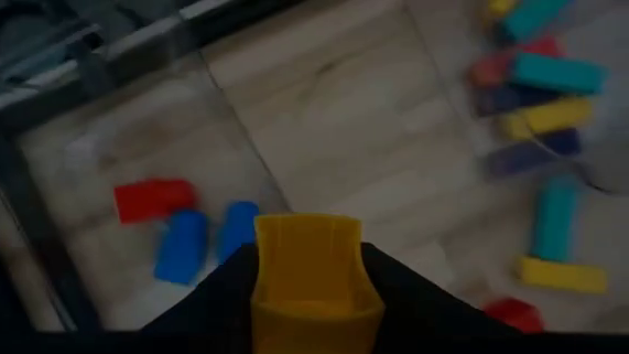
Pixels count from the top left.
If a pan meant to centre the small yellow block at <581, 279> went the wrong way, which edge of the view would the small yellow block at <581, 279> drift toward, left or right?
Right

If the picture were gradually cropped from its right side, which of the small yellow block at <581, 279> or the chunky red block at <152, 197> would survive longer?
The chunky red block

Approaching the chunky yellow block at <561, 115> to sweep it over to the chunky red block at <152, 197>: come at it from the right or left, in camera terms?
Right

